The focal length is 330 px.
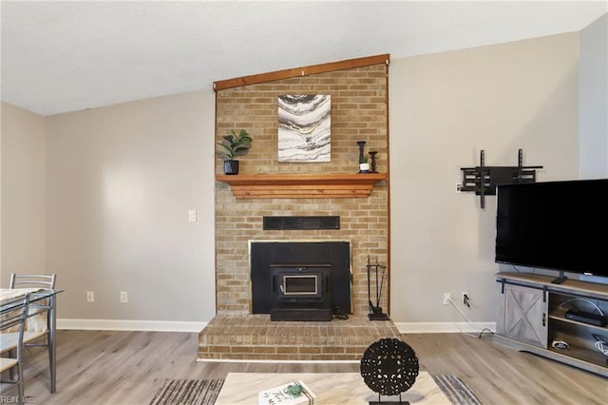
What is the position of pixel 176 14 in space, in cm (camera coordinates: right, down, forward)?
(-87, -127, 221)

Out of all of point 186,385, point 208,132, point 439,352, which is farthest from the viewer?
point 208,132

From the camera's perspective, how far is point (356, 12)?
2.51 meters

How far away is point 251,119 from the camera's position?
11.3 feet

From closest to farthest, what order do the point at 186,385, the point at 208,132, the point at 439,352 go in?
the point at 186,385 < the point at 439,352 < the point at 208,132

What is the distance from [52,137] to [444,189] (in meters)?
4.21

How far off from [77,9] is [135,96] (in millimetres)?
1453

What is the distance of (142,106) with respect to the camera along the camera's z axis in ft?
11.4

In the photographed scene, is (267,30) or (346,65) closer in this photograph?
(267,30)

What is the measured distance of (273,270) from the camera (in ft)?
10.6

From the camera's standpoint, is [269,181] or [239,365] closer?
[239,365]

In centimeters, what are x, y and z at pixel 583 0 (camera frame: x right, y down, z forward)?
(233, -168, 271)

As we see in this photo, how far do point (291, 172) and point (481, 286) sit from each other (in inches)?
91.2

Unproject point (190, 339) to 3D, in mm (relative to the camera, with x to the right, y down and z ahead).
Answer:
(-1129, 1366, 3238)

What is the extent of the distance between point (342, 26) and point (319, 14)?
29 centimetres

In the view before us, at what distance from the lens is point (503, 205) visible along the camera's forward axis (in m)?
3.09

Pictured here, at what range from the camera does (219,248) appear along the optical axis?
343cm

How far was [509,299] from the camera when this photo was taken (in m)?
2.99

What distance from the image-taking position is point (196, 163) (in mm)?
3451

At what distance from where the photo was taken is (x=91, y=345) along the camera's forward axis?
3.07 m

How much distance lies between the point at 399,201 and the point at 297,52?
5.84 feet

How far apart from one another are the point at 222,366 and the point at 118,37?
267 cm
